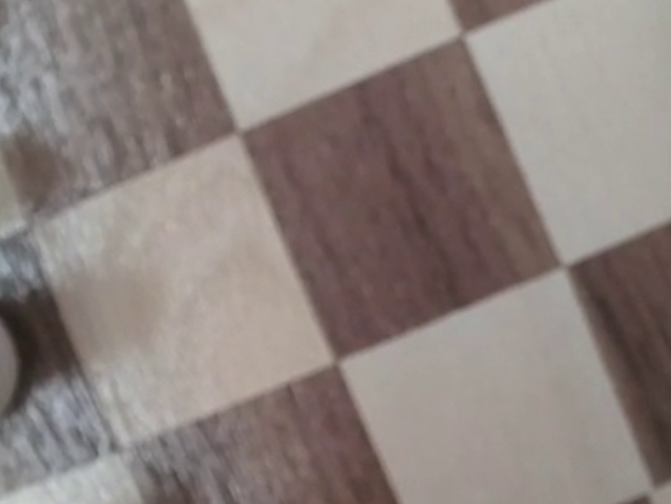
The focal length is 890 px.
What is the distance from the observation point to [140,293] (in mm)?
109

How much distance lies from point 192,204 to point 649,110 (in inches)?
2.25

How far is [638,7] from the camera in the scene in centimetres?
10.4

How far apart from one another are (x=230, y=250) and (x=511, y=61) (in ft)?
0.135

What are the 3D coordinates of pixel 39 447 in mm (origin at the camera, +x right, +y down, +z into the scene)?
(-38, 25, 111)

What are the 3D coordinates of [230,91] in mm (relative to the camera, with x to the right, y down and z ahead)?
(-13, -20, 108)

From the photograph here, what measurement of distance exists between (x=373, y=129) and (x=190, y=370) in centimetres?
3.7

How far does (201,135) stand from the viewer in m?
0.108

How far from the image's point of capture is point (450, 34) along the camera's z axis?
0.105 m

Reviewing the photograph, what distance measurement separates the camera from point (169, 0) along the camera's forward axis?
0.354ft

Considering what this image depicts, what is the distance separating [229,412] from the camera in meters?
0.109

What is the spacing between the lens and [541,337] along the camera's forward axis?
0.106m

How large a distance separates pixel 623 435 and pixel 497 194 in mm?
34

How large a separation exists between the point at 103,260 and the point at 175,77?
0.080 ft

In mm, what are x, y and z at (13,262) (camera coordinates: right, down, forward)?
(-41, 1, 111)

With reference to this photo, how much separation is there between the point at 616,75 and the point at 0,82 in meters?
0.078

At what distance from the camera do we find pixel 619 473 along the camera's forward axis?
0.106 m

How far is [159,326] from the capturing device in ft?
0.359
